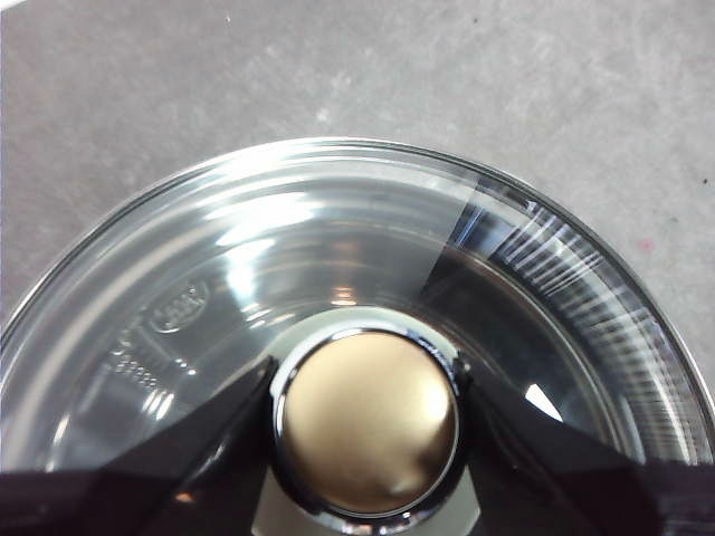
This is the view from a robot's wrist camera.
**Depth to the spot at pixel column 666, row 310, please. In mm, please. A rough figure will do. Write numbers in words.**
Three hundred forty-eight millimetres.

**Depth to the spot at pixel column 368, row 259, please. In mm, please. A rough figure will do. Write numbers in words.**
Two hundred six millimetres.

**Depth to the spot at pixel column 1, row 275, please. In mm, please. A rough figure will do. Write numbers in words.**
Three hundred thirty-four millimetres.

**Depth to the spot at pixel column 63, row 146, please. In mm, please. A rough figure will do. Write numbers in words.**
Three hundred eighty-two millimetres.

